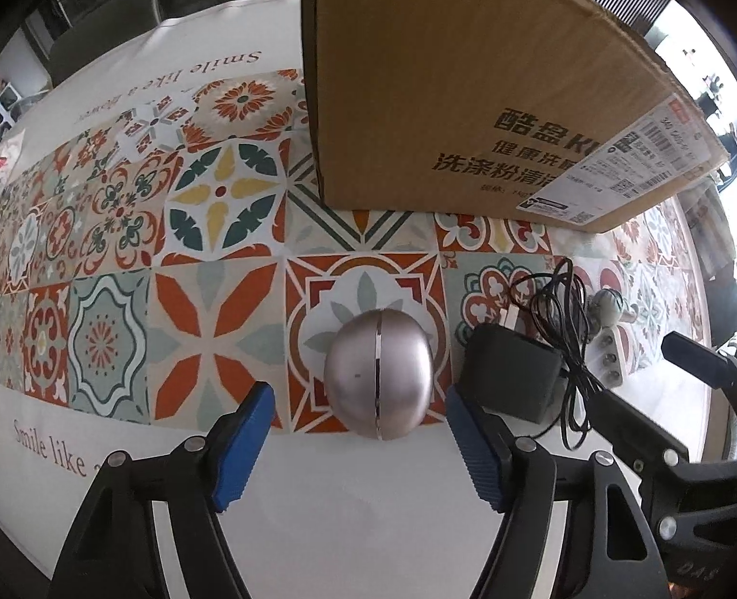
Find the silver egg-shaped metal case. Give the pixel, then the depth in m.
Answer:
(378,374), 0.123 m

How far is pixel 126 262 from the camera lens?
0.149 metres

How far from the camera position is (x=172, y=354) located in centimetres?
14.1

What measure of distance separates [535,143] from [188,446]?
16.8 cm

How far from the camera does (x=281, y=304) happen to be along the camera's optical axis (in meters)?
0.154

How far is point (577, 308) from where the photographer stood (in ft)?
0.489

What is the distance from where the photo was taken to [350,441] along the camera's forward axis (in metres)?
0.141

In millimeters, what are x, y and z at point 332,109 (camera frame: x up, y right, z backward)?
(68, -12, -90)

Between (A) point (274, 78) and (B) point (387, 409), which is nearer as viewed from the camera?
(B) point (387, 409)

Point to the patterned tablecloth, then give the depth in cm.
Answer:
(123, 272), 14.7 cm

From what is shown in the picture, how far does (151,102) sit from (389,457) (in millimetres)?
366

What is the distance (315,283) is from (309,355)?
0.039 m

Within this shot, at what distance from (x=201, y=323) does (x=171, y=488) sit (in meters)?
0.113

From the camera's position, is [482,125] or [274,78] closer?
[482,125]

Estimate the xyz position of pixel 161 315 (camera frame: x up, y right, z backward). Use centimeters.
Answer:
(-0.9, -12.3, -14.4)

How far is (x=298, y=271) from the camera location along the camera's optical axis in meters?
0.159

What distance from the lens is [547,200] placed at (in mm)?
145

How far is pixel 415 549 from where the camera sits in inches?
5.05
